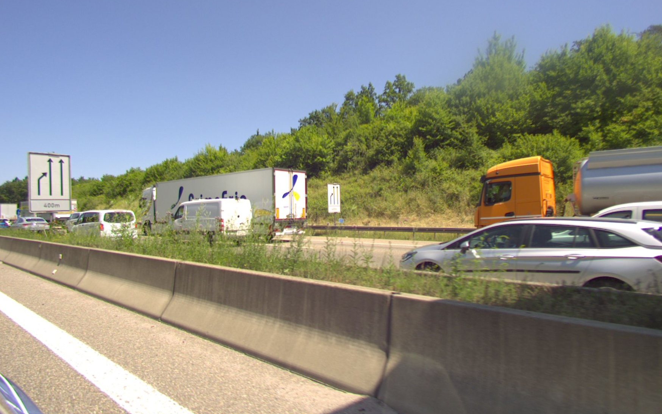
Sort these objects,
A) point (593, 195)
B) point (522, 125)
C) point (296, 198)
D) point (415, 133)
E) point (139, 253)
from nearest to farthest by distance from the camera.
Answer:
point (139, 253), point (593, 195), point (296, 198), point (522, 125), point (415, 133)

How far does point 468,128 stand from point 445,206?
707 centimetres

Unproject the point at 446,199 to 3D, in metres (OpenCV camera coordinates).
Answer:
(8.26, -0.54, 27.36)

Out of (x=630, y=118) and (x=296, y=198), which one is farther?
(x=630, y=118)

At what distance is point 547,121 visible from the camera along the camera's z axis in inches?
1205

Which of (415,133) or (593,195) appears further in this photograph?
(415,133)

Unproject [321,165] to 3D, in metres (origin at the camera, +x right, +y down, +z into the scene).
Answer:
(-1.08, -4.49, 42.07)

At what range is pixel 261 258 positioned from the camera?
553 inches

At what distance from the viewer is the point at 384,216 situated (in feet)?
95.6

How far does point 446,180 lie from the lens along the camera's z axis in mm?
29320

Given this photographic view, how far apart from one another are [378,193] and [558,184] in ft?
64.9

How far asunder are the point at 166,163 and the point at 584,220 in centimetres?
6960

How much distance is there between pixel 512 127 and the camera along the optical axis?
102 feet

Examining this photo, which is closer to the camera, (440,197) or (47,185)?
(47,185)

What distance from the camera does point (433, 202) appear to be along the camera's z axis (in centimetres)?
2765

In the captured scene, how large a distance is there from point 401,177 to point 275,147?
83.8 feet

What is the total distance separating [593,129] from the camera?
27599 millimetres

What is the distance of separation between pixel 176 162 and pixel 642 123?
210ft

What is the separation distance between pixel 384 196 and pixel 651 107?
60.5 feet

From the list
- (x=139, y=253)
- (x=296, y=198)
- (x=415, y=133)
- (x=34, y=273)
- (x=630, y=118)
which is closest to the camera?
(x=139, y=253)

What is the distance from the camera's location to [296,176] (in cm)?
2060

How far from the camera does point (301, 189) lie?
2089 centimetres

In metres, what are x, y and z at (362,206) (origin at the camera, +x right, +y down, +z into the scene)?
(2.58, -0.06, 31.50)
